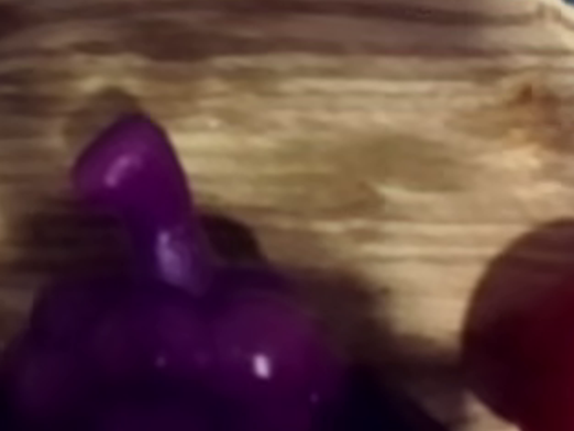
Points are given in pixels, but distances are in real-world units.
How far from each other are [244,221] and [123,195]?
4.6 centimetres

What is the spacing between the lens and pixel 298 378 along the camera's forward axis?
4.09 inches

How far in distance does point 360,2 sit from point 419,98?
0.073ft

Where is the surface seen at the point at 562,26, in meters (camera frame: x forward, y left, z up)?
(0.138, -0.058, 0.039)

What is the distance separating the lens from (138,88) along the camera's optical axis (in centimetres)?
13.5

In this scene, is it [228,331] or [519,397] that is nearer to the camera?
[228,331]

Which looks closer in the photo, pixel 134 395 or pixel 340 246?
pixel 134 395

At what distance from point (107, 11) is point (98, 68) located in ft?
0.037

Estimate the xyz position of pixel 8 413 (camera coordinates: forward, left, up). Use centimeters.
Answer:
(10.3, 4.3, -3.1)

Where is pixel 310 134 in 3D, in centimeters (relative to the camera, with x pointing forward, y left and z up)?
(14.0, -0.5, 1.6)

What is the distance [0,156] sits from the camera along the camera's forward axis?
13.3 centimetres

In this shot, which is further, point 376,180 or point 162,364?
point 376,180

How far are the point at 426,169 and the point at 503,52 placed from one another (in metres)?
0.029

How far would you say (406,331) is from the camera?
5.87 inches

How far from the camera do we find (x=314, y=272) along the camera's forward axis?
145mm

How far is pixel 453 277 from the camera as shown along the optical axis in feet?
0.487

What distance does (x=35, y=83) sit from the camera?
13.1 centimetres

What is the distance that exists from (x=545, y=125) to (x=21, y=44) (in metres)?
0.108

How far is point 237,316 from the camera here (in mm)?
103

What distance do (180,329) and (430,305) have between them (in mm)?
67

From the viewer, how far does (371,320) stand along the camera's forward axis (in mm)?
148
